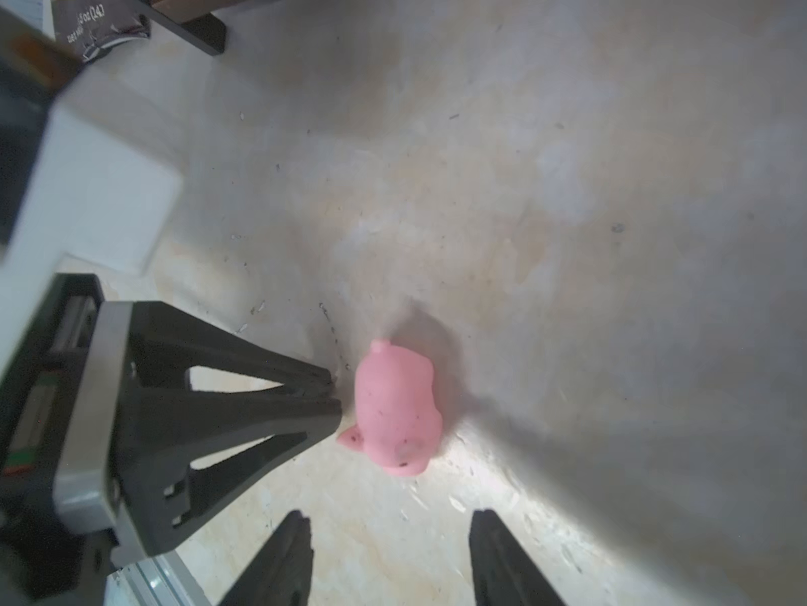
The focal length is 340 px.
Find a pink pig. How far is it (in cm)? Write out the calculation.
Location: (397, 430)
Edge pixels: (355, 397), (442, 422)
Span in the image = √((442 - 355)² + (422 - 397)²) = 91 px
Physical span ≈ 3.3 cm
Depth = focal length × physical span / span in the image = 340 × 3.3 / 91 = 12.3 cm
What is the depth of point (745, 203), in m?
0.084
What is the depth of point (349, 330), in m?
0.158
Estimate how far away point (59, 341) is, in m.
0.100
